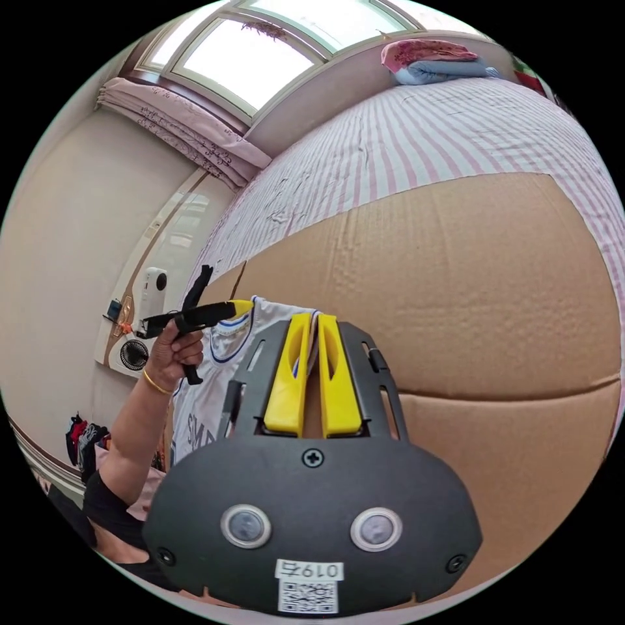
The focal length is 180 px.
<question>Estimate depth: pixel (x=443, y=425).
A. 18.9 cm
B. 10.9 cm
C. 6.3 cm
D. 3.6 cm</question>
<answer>B</answer>
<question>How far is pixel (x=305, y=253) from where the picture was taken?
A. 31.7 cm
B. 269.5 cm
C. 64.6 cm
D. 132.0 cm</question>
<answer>A</answer>
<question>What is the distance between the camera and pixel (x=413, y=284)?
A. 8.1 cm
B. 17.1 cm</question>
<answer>B</answer>
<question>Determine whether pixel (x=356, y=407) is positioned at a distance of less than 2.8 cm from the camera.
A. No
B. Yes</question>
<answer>A</answer>
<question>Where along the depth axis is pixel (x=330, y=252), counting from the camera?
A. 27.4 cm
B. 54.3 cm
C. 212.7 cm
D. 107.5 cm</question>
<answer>A</answer>
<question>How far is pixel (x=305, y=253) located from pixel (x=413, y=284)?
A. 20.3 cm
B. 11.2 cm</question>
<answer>A</answer>
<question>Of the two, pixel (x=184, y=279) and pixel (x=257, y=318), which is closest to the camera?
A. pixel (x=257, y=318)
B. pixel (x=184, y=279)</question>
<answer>A</answer>
